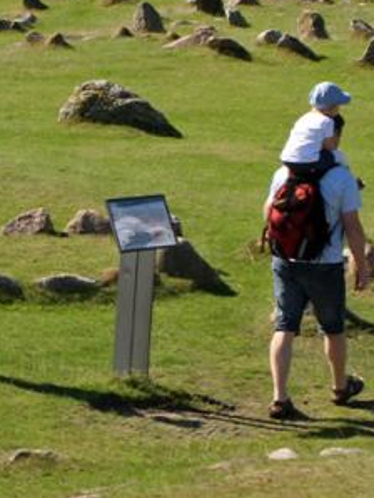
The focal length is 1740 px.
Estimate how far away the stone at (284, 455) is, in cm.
1404.7
